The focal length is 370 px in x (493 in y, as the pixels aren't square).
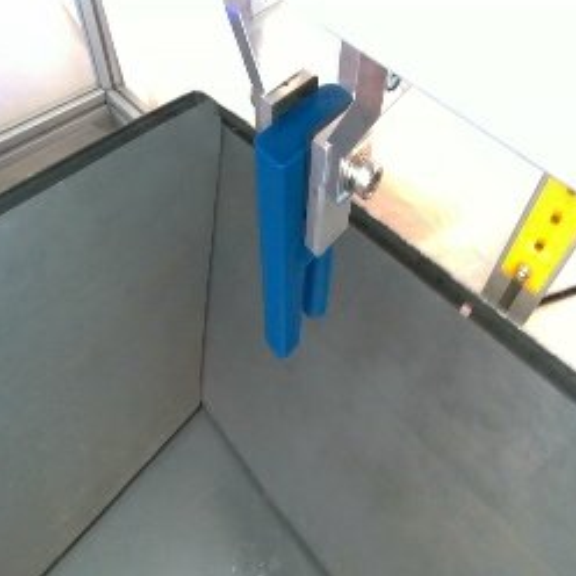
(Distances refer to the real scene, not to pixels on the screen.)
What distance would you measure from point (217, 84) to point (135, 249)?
358 millimetres

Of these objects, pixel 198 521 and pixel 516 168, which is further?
pixel 516 168

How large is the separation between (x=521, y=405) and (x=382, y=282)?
11.9 cm

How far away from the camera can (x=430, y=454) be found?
11.08 inches

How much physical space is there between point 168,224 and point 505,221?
1.173 ft

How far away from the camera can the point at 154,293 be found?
0.355m

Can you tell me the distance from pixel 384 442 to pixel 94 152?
0.341 metres

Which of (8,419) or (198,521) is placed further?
(198,521)

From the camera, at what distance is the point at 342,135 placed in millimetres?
115

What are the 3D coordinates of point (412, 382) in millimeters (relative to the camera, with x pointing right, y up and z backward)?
(99, -56, -291)

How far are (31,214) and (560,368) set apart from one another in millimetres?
419

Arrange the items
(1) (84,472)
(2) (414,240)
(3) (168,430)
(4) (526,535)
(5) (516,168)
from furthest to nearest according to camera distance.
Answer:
(5) (516,168) → (2) (414,240) → (3) (168,430) → (1) (84,472) → (4) (526,535)

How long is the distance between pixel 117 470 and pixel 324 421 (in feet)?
0.641

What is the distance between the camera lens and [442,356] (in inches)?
11.14

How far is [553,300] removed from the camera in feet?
1.123

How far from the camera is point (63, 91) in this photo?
2.425ft

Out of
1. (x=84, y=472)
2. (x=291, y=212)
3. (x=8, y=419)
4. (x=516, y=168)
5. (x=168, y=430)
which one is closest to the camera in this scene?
(x=291, y=212)

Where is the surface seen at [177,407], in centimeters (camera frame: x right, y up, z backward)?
(-11.3, -9.2, -36.9)

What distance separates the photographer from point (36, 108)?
0.713 meters

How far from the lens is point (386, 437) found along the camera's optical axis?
0.297 m

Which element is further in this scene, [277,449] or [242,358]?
[242,358]

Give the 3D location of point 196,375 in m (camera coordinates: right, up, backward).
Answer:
(-0.096, -0.069, -0.380)

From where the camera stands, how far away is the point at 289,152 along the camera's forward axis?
12.0 cm
